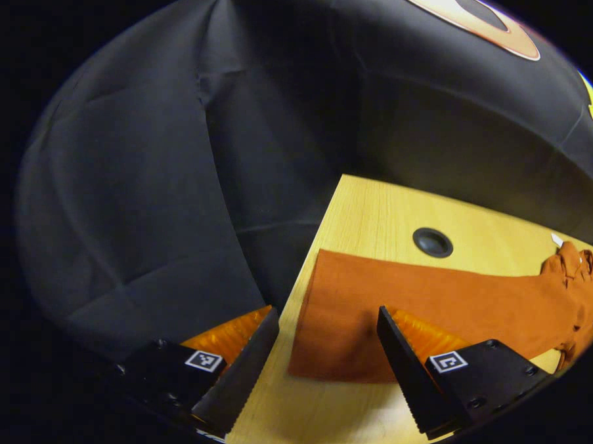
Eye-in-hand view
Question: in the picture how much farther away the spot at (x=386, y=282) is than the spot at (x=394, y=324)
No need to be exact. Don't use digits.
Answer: Seven centimetres

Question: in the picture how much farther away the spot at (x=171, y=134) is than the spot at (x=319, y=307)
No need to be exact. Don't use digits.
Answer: Thirteen centimetres

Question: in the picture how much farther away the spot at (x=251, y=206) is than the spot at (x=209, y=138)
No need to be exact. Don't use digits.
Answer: Eight centimetres

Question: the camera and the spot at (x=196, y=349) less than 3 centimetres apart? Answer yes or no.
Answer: No

